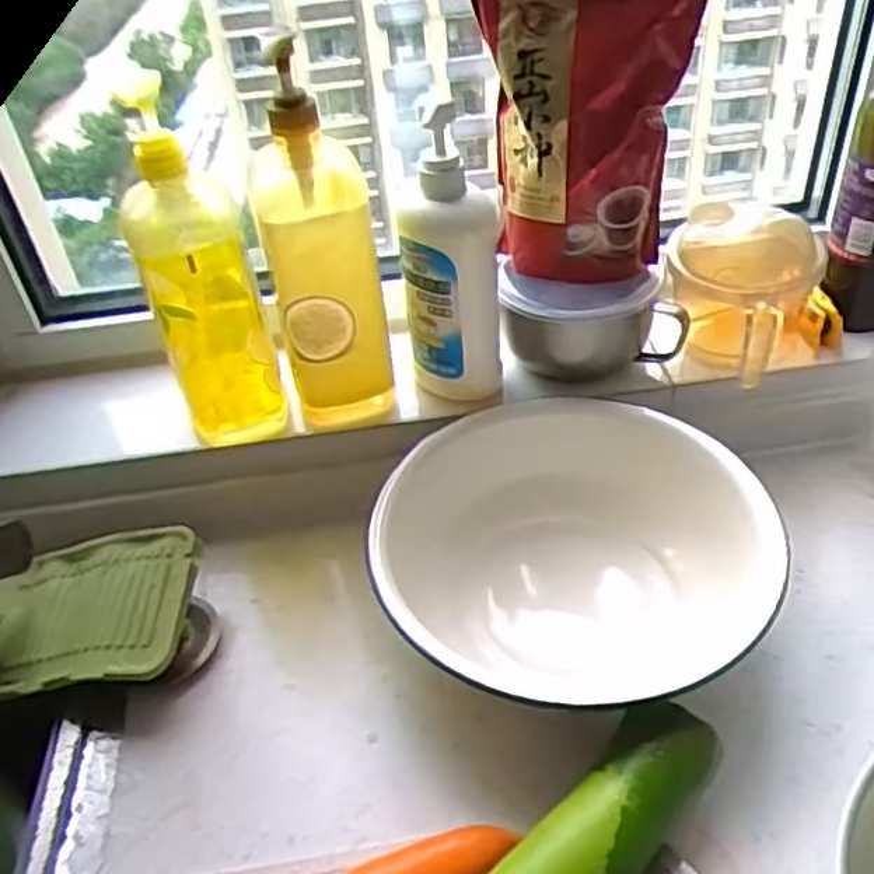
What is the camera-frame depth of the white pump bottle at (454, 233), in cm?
66.6
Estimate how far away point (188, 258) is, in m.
0.628
